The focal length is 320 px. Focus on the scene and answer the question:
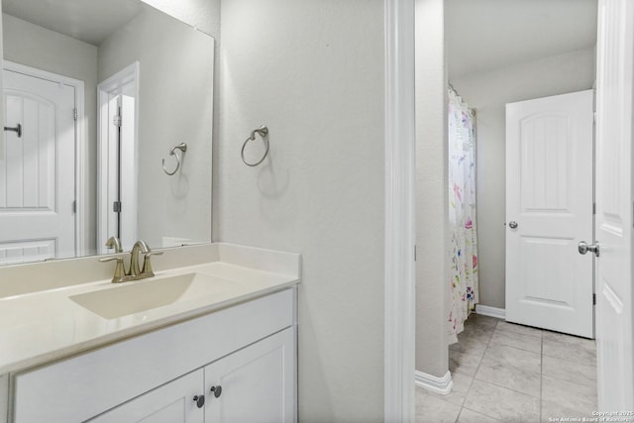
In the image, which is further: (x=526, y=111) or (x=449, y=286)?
(x=526, y=111)

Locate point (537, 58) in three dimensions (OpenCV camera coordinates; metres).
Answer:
(1.97, -1.36, 2.86)

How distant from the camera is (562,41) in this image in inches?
101

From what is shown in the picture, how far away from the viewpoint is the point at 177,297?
4.30 ft

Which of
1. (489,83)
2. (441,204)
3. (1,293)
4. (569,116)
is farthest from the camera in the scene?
(489,83)

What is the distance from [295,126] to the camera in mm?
1313

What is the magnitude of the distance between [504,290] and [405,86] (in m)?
2.76

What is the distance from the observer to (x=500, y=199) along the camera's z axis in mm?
3076

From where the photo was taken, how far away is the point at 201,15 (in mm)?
1562

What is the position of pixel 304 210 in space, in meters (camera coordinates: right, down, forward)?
(-0.05, 0.00, 1.29)

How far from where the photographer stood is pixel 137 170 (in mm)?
1396

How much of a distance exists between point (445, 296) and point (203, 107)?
1.66m

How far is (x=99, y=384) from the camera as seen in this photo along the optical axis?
750 millimetres

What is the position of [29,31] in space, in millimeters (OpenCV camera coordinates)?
(-977, -612, 1085)

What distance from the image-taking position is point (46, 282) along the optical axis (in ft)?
3.61

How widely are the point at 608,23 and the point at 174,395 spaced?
5.78 feet

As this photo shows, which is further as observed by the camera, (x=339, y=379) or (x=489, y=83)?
(x=489, y=83)

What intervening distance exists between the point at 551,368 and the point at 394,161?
2.02 m

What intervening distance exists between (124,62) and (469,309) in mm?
2994

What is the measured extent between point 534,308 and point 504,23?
2.31 metres

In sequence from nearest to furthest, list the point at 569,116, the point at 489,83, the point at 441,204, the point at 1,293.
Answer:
the point at 1,293
the point at 441,204
the point at 569,116
the point at 489,83

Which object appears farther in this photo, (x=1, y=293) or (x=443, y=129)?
(x=443, y=129)

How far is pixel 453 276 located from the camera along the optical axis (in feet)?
7.51
